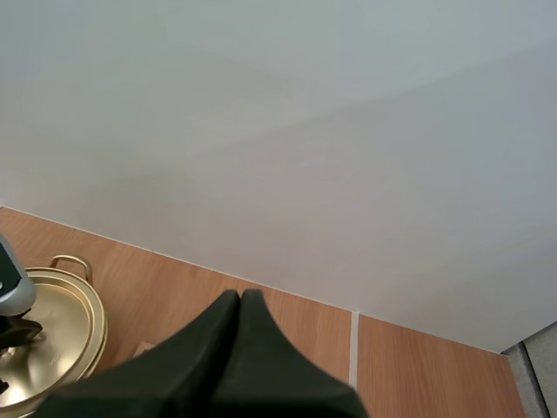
- What's the z-distance of the surface at x=308, y=94 from the camera? Tell me briefly.
- Estimated at 32.3 centimeters.
- Estimate depth: the surface at x=517, y=281. Tell me briefly.
- Looks like 44.0 centimeters.
- what is distance of the surface at x=382, y=190 to the camera
Tell me briefly.
- Estimated at 38.3 centimeters.
- Quick one: depth of the surface at x=358, y=52? Answer in a sentence.
- The surface at x=358, y=52 sits about 28.9 centimeters away.
- what is distance between the surface at x=358, y=52 and the surface at x=122, y=17
Tell me briefly.
- Somewhere around 21.7 centimeters.
- Would you say the surface at x=122, y=17 or the surface at x=386, y=360 is farther from the camera? Answer in a sentence.
- I think the surface at x=386, y=360.
